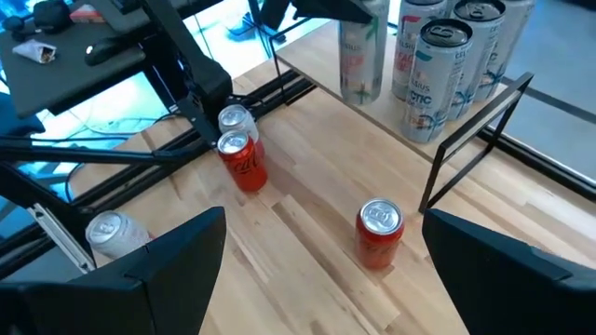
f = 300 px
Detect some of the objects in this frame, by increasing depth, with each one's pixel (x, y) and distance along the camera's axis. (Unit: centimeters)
1. silver soda can: [442, 46], 31.2 cm
2. silver soda can: [485, 18], 33.2 cm
3. silver soda can: [361, 46], 34.6 cm
4. silver soda can: [518, 12], 34.9 cm
5. silver soda can: [413, 14], 37.5 cm
6. red soda can: [379, 223], 39.2 cm
7. silver soda can: [114, 234], 44.2 cm
8. red soda can: [237, 149], 51.2 cm
9. crumpled white wrapper: [39, 52], 90.2 cm

